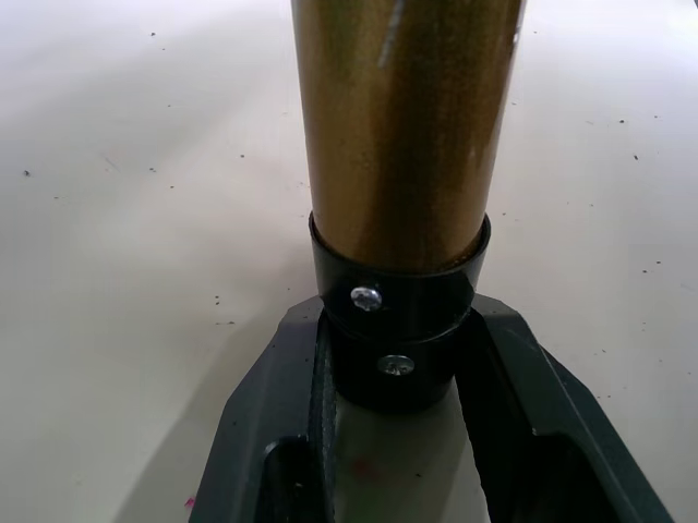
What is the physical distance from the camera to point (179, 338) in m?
0.103

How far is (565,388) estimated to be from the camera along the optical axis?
0.063 meters

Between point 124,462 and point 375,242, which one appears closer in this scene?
point 375,242

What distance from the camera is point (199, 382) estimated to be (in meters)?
0.096

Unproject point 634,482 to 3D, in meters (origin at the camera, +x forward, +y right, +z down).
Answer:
(0.056, 0.037, 0.029)

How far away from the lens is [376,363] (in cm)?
7.9

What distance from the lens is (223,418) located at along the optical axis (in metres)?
0.062

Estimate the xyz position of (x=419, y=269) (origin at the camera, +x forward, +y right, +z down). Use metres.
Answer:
(0.064, 0.010, 0.001)

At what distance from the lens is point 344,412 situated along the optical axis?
91 millimetres

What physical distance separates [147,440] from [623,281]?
12.9 centimetres

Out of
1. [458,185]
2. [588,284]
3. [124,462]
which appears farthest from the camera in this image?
[588,284]

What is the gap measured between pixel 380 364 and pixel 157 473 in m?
0.049

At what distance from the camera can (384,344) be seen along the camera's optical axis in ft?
0.247

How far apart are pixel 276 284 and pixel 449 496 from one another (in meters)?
0.064

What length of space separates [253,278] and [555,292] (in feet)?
0.270

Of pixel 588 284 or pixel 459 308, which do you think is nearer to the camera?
pixel 459 308

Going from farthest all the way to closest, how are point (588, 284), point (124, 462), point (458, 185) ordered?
point (588, 284), point (124, 462), point (458, 185)

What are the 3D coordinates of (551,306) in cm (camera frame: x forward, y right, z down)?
(11.2, 5.3, 1.2)

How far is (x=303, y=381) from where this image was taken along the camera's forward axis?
6.3 centimetres

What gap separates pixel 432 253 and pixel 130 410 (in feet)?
0.242

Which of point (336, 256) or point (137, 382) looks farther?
point (137, 382)

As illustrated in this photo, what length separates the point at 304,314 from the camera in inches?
3.19

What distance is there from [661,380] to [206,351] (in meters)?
0.107
